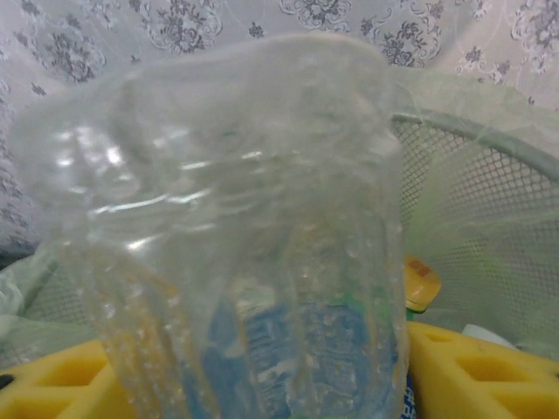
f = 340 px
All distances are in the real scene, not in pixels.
the spot at (428, 191)–the spot at (16, 394) distance	18.2 centimeters
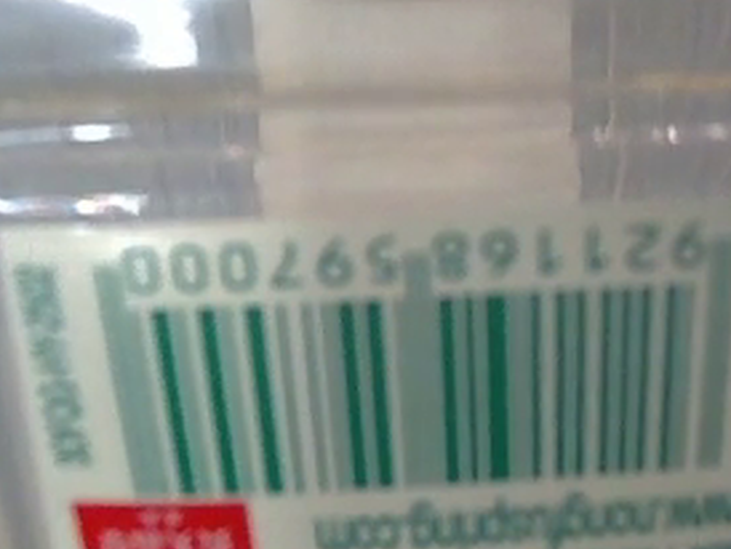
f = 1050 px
the spot at (300, 537)–the spot at (505, 489) distance	1.1 centimeters
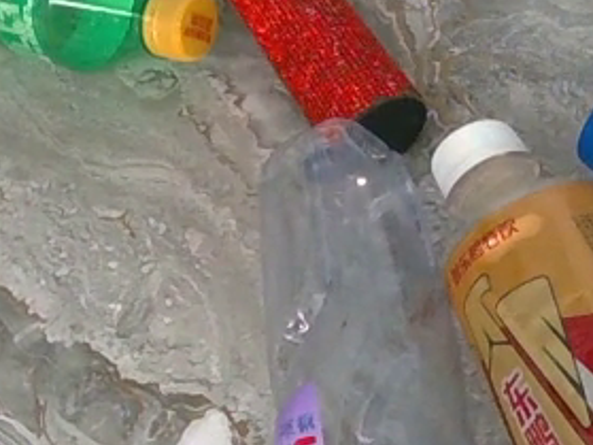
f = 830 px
the spot at (364, 356)–the spot at (317, 201) distance	5.4 centimeters
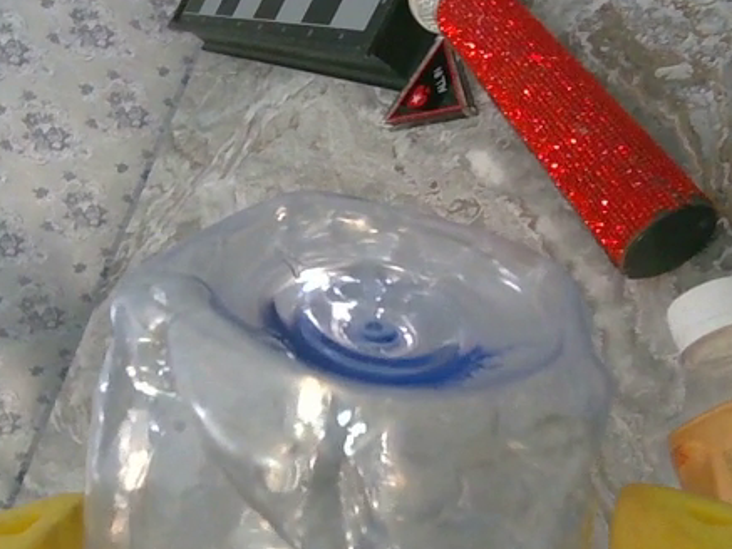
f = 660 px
the spot at (702, 159)–the spot at (712, 184) distance	1.2 centimeters
